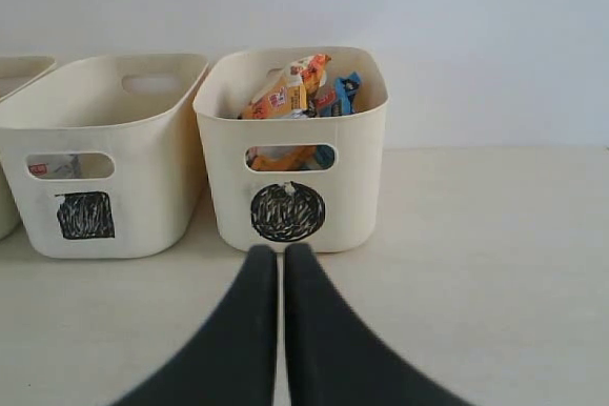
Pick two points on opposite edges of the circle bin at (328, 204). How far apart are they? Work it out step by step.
Actual size ≈ 15.8 cm
Opposite edges: (204, 149), (382, 149)
Size in the image = 382 - 204 = 178 px
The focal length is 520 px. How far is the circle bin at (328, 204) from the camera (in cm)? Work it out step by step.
Distance = focal length × actual size / size in the image = 520 × 15.8 / 178 = 46.2 cm
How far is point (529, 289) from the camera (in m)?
0.430
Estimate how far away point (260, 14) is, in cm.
62.3
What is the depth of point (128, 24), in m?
0.642
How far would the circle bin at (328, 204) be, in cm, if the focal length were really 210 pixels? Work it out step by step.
Distance = focal length × actual size / size in the image = 210 × 15.8 / 178 = 18.6 cm
